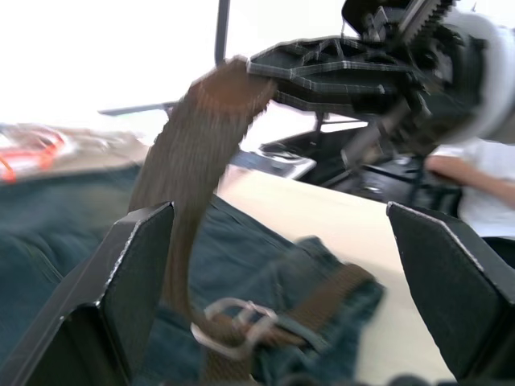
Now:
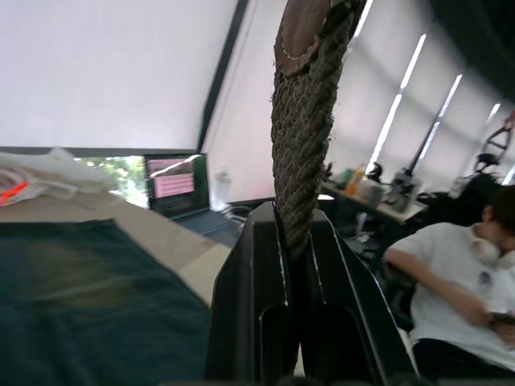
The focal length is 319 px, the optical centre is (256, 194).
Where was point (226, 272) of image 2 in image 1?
on the gripper
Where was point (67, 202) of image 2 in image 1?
[101, 153]
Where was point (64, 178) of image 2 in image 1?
[94, 131]
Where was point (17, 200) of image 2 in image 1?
[56, 156]
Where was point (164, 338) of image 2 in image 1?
[214, 247]
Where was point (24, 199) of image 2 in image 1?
[62, 154]
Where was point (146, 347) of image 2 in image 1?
[199, 254]
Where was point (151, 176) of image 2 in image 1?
hidden
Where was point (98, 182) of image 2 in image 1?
[125, 132]
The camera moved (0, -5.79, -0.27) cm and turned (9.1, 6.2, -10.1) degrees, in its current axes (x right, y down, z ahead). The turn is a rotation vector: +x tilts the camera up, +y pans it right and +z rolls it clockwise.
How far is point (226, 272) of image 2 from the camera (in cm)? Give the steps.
Same point in image 1: it moves with the camera, so can't triangulate
Estimated depth ≈ 6.7 cm
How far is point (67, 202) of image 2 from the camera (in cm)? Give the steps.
Same point in image 1: (101, 153)
Lens distortion: small
Without the rotation = (101, 153) rotated by (-9.1, -6.2, 10.1) degrees = (64, 172)
Parallax in y = 172 - 202 = -30 px
Pixels from centre = 172 - 194 = -22 px
Depth = (focal length · move down - pixels from centre · move ahead) / parallax = (319 · (-5.79) - (-22) · (-0.27)) / (-30) = (-1847.01 - 5.94) / (-30) = -1852.95 / (-30) = 61.8 cm
